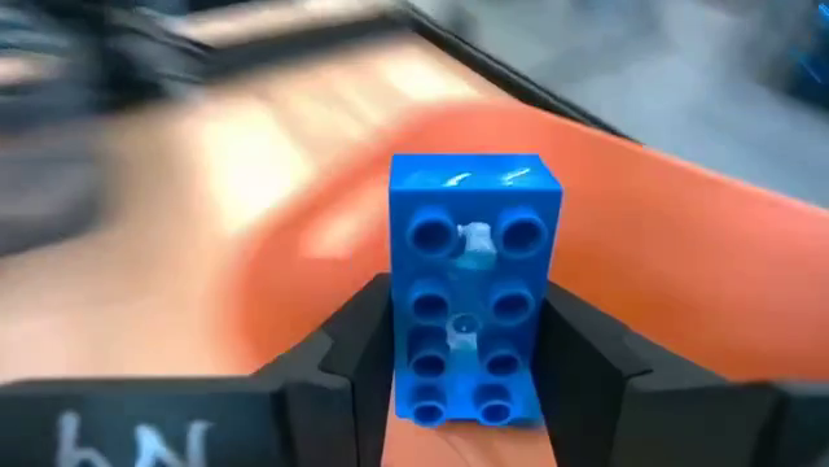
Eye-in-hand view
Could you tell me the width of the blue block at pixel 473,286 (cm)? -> 3.1
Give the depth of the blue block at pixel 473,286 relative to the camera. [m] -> 0.084
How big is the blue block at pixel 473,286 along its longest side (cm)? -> 6.3
